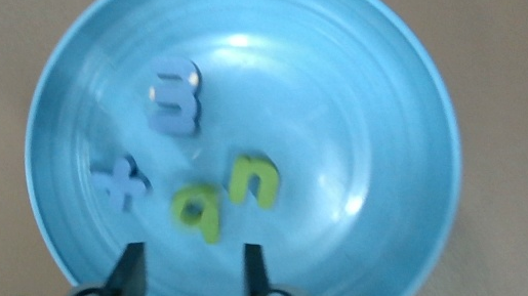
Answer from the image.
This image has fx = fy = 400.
vertical aim offset for the blue plate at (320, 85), gripper frame ... 81 mm up
fingertip plane to the blue plate ... 34 mm
sideways move to the blue plate ... 60 mm right
